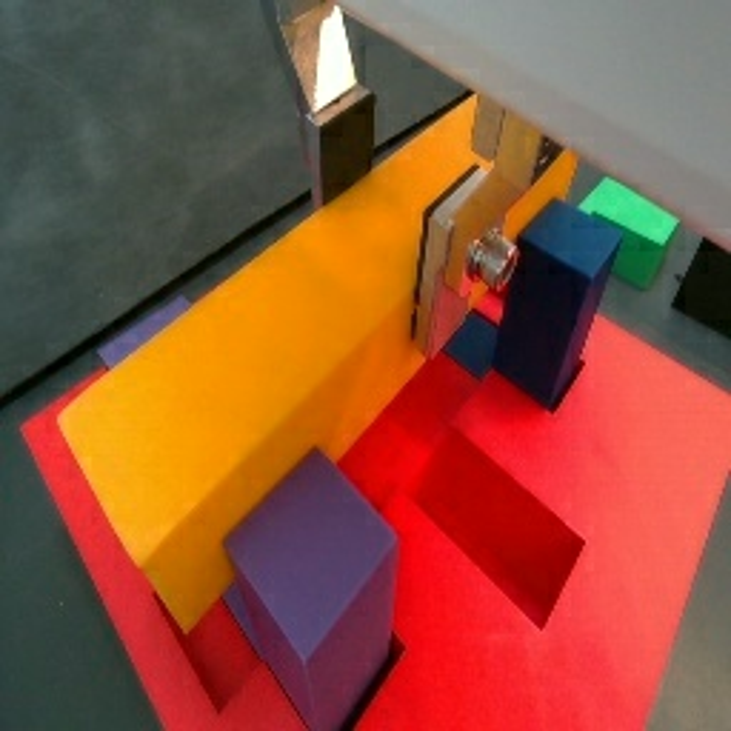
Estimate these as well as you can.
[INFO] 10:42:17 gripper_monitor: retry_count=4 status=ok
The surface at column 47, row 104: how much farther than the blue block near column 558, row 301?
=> approximately 121 mm
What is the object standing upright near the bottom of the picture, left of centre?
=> A purple rectangular block.
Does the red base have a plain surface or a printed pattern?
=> It is plain red with no printed pattern, though it has rectangular slots cut into it.
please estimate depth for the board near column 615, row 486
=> approximately 177 mm
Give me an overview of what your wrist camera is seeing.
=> A long yellow-orange block lies between the fingers of a gripper, above a red base with rectangular slots cut into it. Purple and dark blue blocks stand upright on the base, and a green block sits beyond it on a dark grey surface. A pale grey part covers the top right of the view.
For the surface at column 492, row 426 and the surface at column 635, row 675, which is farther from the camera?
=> the surface at column 492, row 426
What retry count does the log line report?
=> 4 retries
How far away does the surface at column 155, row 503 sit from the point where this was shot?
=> approximately 91 mm
